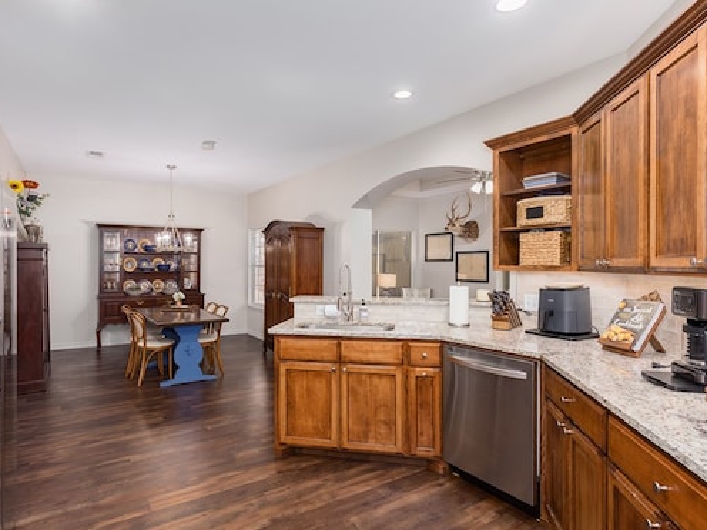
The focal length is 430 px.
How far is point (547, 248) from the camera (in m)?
2.938
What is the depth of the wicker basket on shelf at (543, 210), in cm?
292.2
